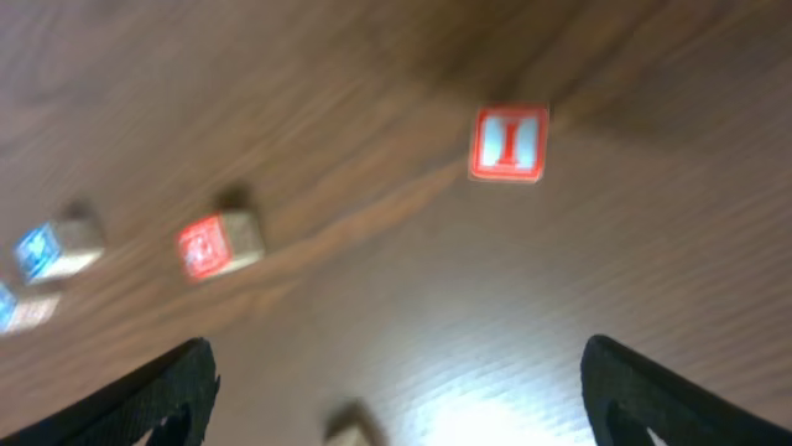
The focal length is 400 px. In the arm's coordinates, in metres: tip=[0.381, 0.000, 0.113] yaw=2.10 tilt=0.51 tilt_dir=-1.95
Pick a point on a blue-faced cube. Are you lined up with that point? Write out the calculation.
Blue-faced cube: pixel (26, 307)
Spot straight below the gripper: (469, 279)
Gap right in the picture: about -0.333 m
Gap up in the picture: about -0.040 m
Picture right, in the arm's axes = (cos(yaw), sin(yaw)) = (cos(2.10), sin(2.10)) = (-0.505, 0.863)
Picture up, in the arm's axes = (-sin(yaw), cos(yaw)) = (-0.863, -0.505)
Move = gap right * picture right + gap up * picture up = -0.333 * (-0.505, 0.863) + (-0.040) * (-0.863, -0.505) = (0.203, -0.267) m
Goal = tip + move = (0.381, 0.000) + (0.203, -0.267) = (0.584, -0.267) m
Distance to move = sqrt(0.203^2 + (-0.267)^2) = 0.335 m
Lined up (within 0.02 m)? 0.335 >= 0.02, so no
